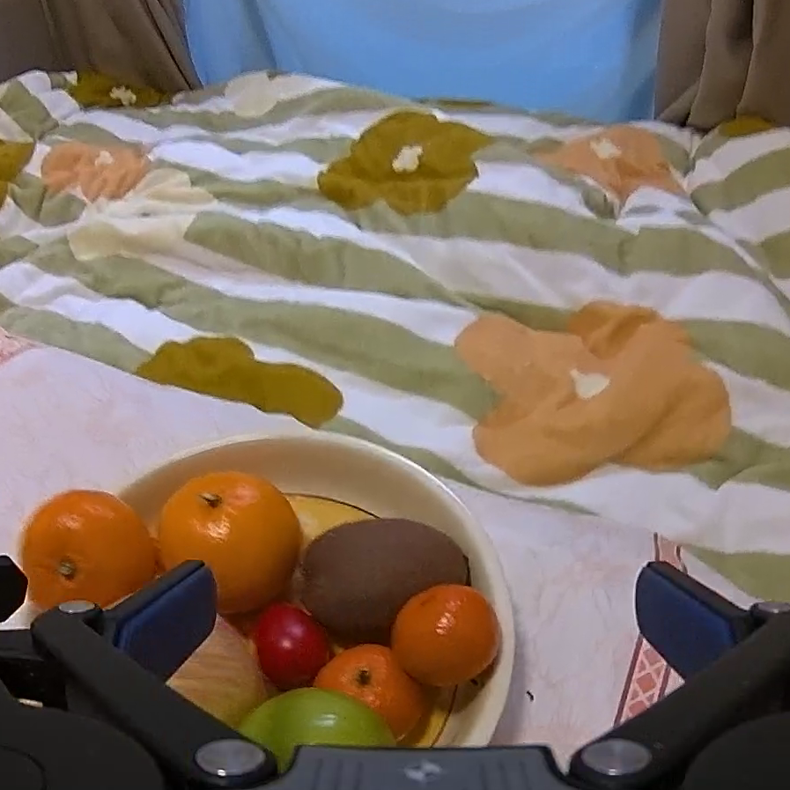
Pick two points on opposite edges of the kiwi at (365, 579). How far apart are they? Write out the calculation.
Real span ≈ 5.8 cm
Endpoints: (314, 616), (435, 529)
Apparent span = sqrt((435 - 314)^2 + (616 - 529)^2) = 149 px
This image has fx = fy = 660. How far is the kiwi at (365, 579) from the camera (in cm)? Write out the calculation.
Depth = focal length * real span / apparent span = 660 * 5.8 / 149 = 25.7 cm
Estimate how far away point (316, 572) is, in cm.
24.6
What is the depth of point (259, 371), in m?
0.657
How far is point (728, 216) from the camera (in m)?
0.847
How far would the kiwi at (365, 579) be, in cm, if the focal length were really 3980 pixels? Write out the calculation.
Depth = focal length * real span / apparent span = 3980 * 5.8 / 149 = 154.9 cm
